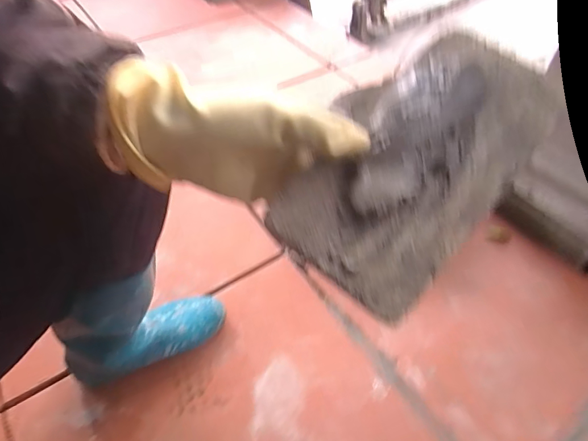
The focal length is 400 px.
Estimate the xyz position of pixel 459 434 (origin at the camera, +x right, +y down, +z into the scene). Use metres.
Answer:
(0.227, 0.293, 0.551)

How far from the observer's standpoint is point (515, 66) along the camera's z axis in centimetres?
27.8

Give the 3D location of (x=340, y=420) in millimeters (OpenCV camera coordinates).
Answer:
(66, 286, 575)

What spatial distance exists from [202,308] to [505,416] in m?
0.47

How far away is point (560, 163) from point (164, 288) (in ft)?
2.57

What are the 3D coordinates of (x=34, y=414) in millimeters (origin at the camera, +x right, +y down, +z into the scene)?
(-376, 281, 585)

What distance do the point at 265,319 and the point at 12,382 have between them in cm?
39.0

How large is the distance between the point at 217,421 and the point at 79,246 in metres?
0.35

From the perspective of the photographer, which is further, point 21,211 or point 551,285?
point 551,285

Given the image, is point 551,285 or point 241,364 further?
point 551,285

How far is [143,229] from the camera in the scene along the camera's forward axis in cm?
37.3

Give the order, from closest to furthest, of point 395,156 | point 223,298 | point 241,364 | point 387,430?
point 395,156
point 387,430
point 241,364
point 223,298

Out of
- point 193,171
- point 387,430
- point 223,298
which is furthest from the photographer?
point 223,298

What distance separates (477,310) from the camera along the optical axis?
26.20 inches

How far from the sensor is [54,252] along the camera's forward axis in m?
0.36

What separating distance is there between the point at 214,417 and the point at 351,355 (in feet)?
0.73

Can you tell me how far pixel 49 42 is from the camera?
10.25 inches

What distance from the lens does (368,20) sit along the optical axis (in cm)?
150.6

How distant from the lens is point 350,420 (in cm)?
57.4

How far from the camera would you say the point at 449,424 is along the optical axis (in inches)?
22.08

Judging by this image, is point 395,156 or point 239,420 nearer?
point 395,156

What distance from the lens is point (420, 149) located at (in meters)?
0.24

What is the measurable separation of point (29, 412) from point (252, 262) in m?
0.41
